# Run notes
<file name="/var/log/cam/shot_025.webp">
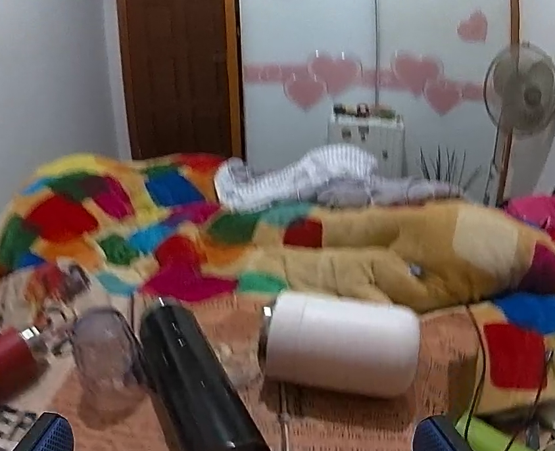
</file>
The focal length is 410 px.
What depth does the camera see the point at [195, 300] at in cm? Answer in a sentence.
It's roughly 65.6 centimeters from the lens.

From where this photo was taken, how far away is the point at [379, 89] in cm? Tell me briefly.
About 205.7 centimeters.

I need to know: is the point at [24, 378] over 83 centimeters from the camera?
no

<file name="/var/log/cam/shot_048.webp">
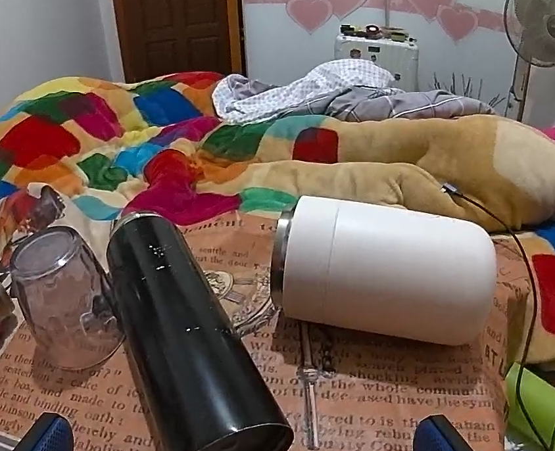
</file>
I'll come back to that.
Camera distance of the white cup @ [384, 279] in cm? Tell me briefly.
Depth: 22.8 centimeters.

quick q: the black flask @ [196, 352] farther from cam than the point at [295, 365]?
no

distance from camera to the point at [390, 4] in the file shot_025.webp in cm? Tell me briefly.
Depth: 187.5 centimeters.

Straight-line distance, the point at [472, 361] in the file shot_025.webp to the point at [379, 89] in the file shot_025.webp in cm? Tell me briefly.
Estimated: 182.2 centimeters.

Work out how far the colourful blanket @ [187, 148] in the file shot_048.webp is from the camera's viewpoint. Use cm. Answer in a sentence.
Its depth is about 74.2 centimeters.

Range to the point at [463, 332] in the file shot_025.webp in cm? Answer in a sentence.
It's roughly 55.1 centimeters from the lens.

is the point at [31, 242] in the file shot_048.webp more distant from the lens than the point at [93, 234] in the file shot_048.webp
no

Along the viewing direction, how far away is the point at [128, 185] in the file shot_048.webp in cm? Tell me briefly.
70.5 centimeters.

